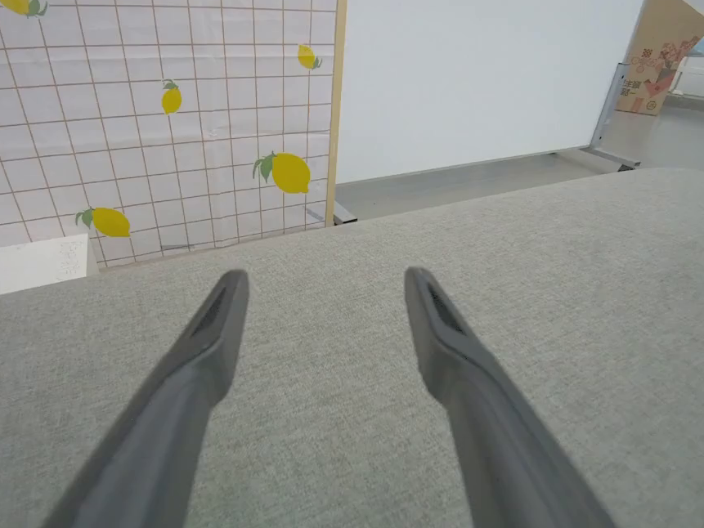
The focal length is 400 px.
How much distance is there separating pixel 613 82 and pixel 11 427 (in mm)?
1592

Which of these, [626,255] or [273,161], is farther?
[273,161]

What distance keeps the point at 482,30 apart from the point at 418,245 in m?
0.906

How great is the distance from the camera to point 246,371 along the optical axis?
0.549ft

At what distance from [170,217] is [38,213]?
190 mm

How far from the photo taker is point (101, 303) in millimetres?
194

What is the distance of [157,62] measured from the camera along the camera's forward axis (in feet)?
1.711

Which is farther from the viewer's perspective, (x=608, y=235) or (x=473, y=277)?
(x=608, y=235)

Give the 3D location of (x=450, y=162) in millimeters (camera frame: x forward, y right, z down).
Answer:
(1133, 265, -281)

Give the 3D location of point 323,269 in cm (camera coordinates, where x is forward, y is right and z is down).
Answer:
(23.8, -1.7, 0.3)

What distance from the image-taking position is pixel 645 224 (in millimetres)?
340

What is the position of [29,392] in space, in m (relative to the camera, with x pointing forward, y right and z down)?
(0.145, -0.126, 0.051)

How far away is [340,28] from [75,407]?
2.138 ft

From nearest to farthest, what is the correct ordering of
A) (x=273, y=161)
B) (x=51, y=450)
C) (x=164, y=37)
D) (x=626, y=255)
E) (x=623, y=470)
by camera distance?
1. (x=51, y=450)
2. (x=623, y=470)
3. (x=626, y=255)
4. (x=164, y=37)
5. (x=273, y=161)

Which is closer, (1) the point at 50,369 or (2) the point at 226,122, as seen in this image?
(1) the point at 50,369

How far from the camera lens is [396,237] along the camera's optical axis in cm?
27.8

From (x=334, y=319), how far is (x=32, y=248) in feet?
1.924

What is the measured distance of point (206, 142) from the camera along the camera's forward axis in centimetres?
61.2

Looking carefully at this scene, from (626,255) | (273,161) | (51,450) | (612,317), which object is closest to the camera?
(51,450)

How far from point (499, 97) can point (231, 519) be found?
1185 millimetres

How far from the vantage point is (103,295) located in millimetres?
199

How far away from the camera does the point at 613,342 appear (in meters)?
0.211

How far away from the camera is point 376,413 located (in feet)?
0.521
